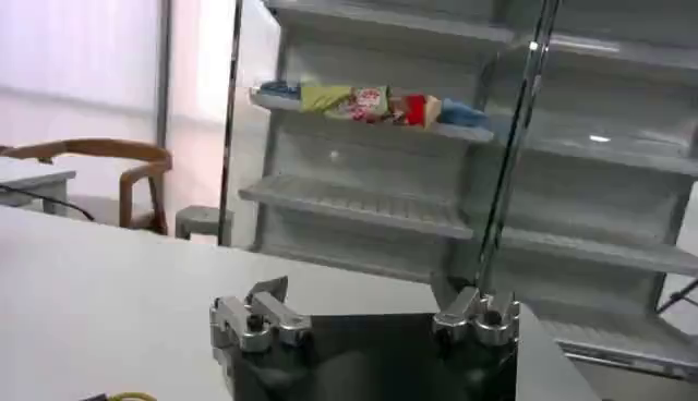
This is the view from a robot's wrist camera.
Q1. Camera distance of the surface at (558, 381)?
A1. 0.45 m.

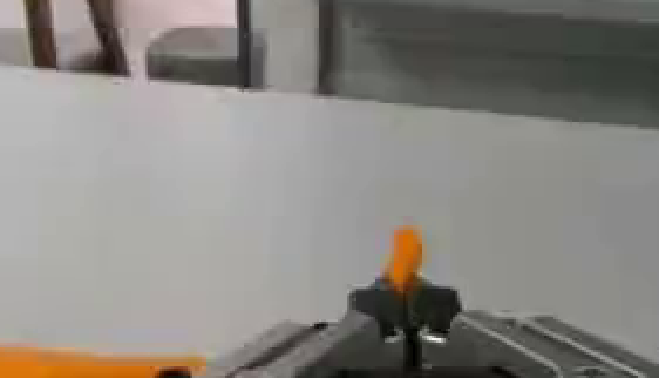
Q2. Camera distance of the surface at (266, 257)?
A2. 0.40 m.

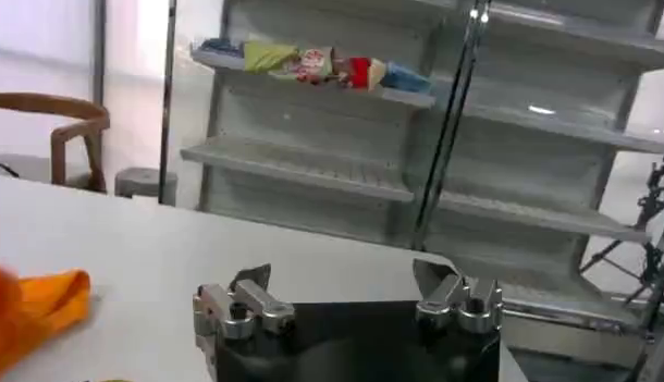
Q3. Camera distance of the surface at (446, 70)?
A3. 1.24 m.

